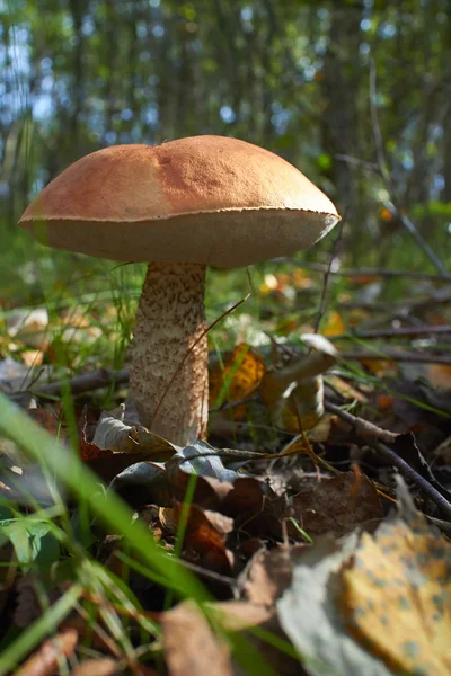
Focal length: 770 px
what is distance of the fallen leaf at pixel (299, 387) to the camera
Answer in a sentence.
Along the camera's viewing axis, the fallen leaf at pixel (299, 387) is 0.332 m out.
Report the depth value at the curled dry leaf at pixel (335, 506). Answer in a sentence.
Looking through the camera, the curled dry leaf at pixel (335, 506) is about 0.270 m away.
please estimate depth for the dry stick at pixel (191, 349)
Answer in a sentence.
Looking through the camera, the dry stick at pixel (191, 349) is about 0.325 m away.
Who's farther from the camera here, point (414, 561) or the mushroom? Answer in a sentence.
Between point (414, 561) and the mushroom, the greater distance from the camera belongs to the mushroom.
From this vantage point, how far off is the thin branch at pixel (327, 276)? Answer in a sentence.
The camera is separated from the thin branch at pixel (327, 276) by 0.366 m.
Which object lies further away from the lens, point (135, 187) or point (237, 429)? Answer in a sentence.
In this photo, of point (135, 187) and point (237, 429), the more distant one is point (237, 429).
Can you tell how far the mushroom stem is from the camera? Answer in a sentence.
In this image, the depth of the mushroom stem is roughly 0.327 m.
